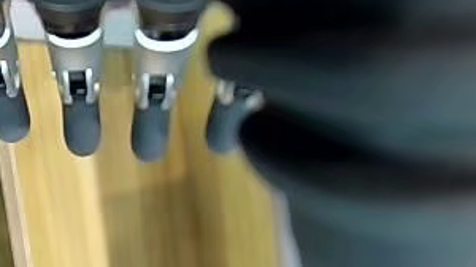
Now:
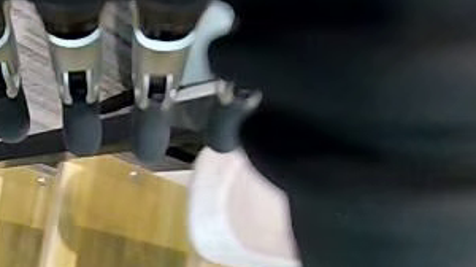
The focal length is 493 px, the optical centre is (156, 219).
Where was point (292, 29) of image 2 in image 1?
on the gripper
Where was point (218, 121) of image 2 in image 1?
on the gripper
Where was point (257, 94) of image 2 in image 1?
on the gripper
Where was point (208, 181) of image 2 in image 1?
out of view
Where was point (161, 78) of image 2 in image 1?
on the gripper
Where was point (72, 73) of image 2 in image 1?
on the gripper
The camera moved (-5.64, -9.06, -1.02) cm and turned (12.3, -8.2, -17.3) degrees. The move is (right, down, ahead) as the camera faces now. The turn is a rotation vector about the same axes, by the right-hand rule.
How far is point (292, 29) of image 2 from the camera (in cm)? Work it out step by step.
Match in image 1: it moves with the camera, so can't triangulate
Estimated depth ≈ 5.2 cm
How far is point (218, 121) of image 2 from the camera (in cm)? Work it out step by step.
Match in image 1: it moves with the camera, so can't triangulate
Estimated depth ≈ 14.7 cm
